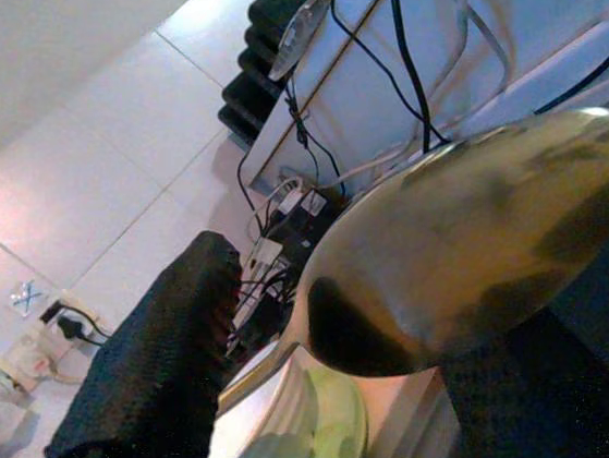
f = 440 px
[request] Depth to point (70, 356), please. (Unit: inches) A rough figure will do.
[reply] 31 inches
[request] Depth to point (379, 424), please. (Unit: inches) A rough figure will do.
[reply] 12 inches
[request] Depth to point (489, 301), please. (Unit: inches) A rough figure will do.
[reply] 3 inches
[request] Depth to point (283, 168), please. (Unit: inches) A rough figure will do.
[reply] 33 inches
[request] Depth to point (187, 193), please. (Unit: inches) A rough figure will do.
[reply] 36 inches
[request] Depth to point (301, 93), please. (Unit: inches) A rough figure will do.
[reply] 23 inches
